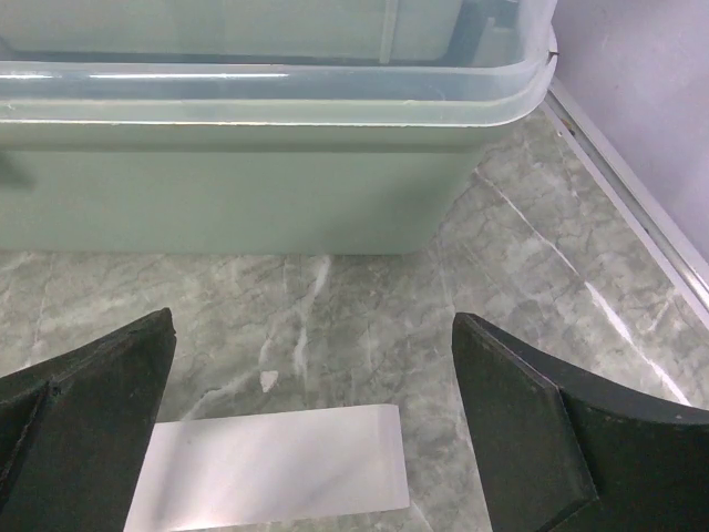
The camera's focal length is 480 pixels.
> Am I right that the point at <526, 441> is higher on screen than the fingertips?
No.
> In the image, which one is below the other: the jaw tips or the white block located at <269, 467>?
The white block located at <269, 467>.
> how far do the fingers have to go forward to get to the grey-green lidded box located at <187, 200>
Around 50 millimetres.
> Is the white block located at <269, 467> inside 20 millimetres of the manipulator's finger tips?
No.
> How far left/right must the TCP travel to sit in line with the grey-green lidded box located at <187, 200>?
Left: 48 millimetres.
